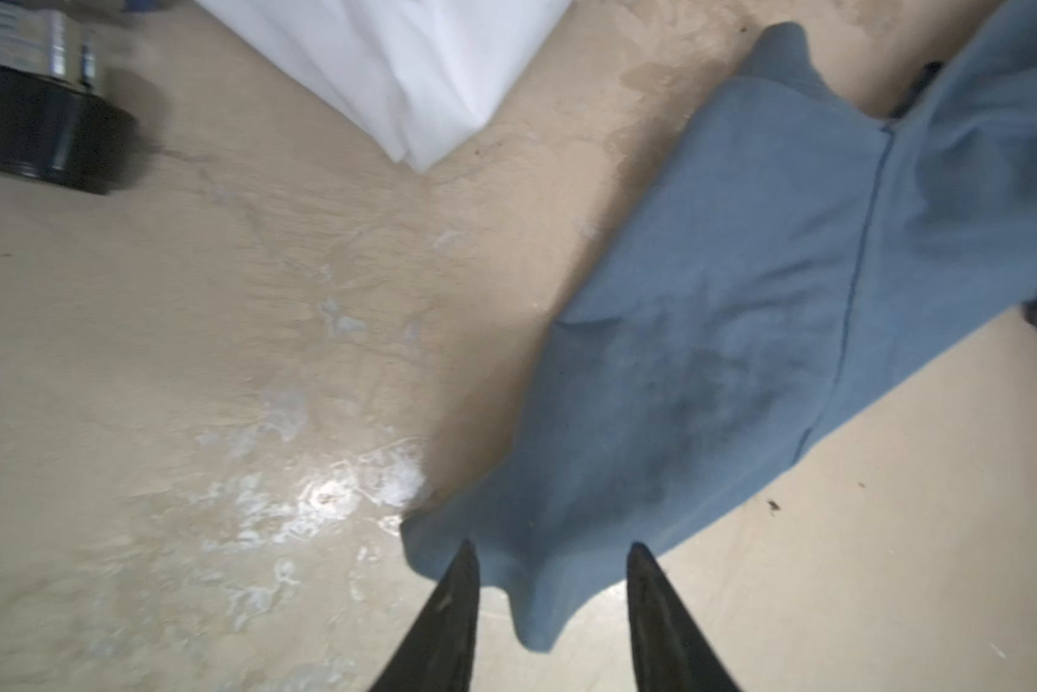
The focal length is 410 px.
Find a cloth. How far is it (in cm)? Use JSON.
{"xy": [826, 240], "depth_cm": 17.1}
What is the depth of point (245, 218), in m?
0.140
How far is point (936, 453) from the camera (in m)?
0.223
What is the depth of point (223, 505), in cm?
14.1
